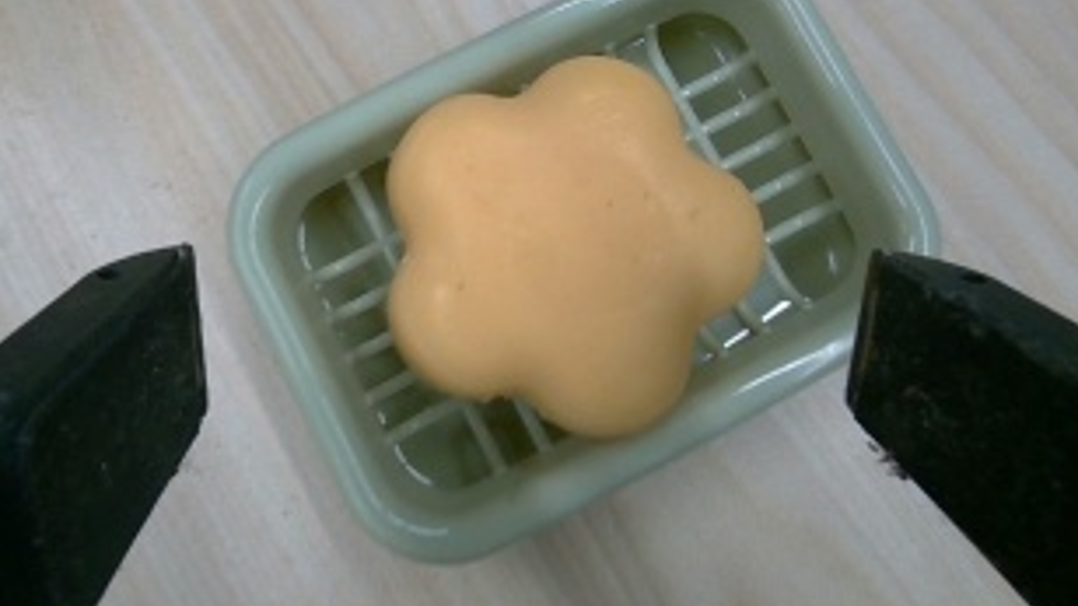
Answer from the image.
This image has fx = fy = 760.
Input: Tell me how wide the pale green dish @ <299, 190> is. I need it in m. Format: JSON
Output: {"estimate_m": 0.086}
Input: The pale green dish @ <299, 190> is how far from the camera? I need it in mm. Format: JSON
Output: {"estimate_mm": 144}
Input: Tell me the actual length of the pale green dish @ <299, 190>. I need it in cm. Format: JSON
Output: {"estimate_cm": 12.3}
